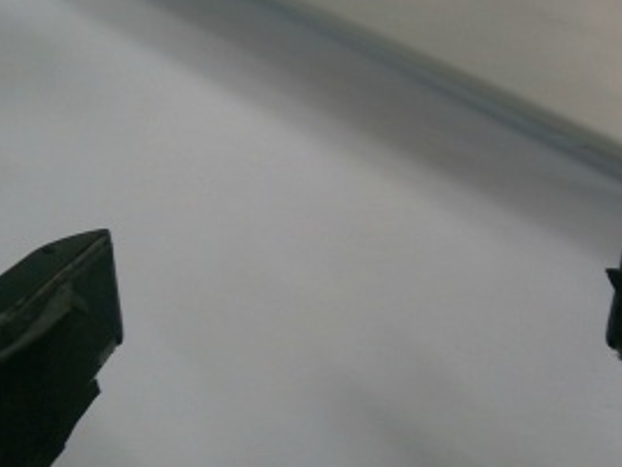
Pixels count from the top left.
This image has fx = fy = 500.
Guess how far pixel (144, 82) is from the lens. Tell me briefly.
Close to 10.6 inches.
is pixel (86, 75) more distant from the lens than pixel (299, 262)
Yes
In this photo, does pixel (49, 234) lie less than 10 inches from the point the shot was taken from?
Yes
depth from camera for pixel (260, 188)
Tell me briefly.
Maybe 8.8 inches.
